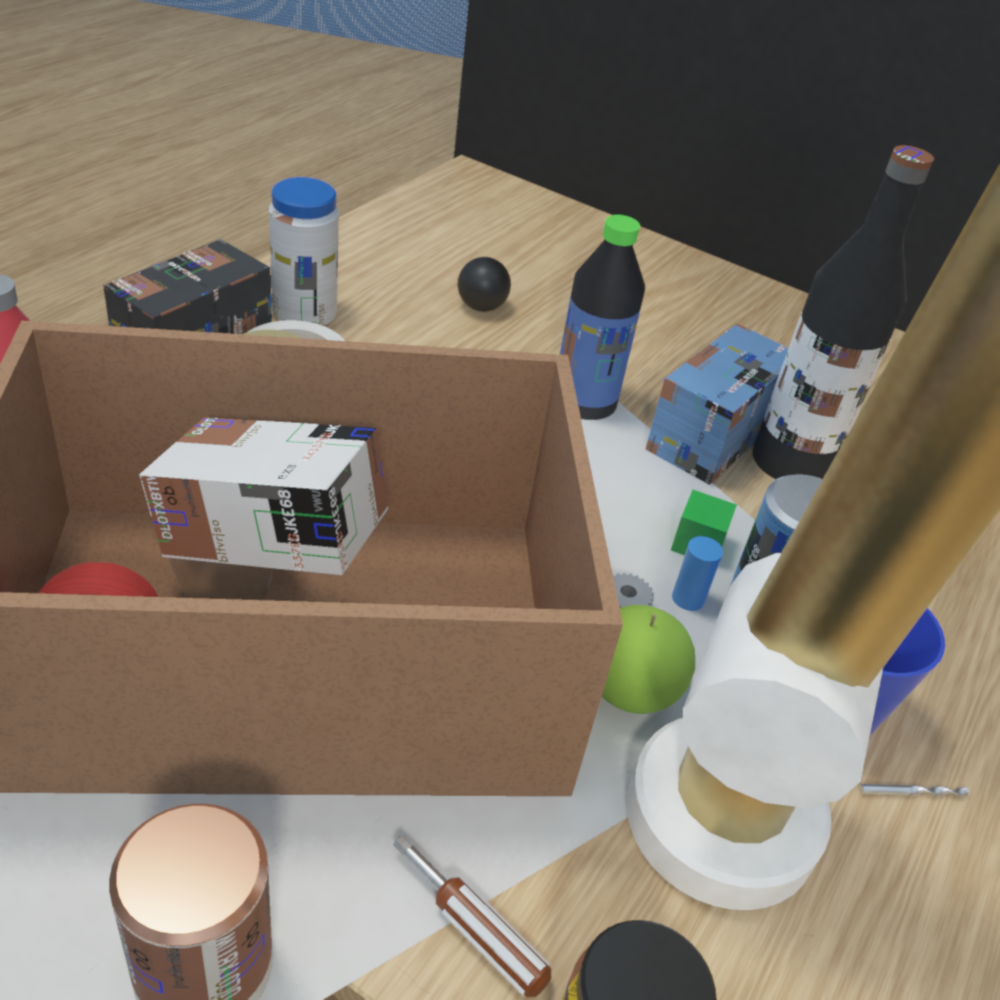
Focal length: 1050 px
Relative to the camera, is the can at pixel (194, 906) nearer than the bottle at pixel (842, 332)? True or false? True.
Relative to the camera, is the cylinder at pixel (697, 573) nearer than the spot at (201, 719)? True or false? False.
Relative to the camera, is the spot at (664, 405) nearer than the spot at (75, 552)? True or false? False.
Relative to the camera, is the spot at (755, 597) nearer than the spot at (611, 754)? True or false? True.
